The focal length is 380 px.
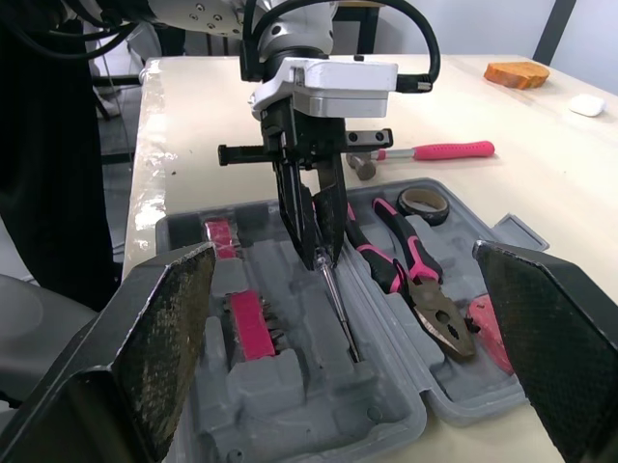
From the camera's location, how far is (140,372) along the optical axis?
0.197ft

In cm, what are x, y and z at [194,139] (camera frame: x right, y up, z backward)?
(-13.4, 10.3, -42.7)

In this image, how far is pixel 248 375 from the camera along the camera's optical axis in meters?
0.19

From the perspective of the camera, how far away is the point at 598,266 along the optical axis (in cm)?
28.7

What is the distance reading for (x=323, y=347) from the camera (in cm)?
21.1

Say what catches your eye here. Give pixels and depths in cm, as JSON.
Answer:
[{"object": "tape roll", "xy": [425, 202], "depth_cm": 32.3}]

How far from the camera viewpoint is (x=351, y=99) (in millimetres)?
182

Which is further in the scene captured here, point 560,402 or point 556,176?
point 556,176

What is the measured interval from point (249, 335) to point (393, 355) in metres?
0.08

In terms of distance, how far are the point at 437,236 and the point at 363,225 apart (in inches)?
2.22

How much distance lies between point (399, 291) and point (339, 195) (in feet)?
0.24

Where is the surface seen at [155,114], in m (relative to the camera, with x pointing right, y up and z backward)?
(-0.198, 0.147, -0.475)

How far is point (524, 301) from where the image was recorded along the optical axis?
0.08 meters

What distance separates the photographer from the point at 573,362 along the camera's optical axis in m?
0.06

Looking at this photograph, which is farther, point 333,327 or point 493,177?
point 493,177

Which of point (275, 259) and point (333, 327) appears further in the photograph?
point (275, 259)

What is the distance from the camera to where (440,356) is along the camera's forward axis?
0.21 metres

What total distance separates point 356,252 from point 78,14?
0.938 feet
